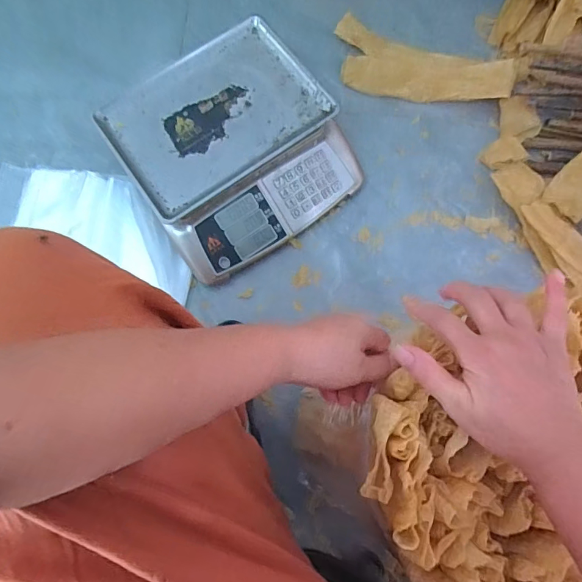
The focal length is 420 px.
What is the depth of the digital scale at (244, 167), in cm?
72.7
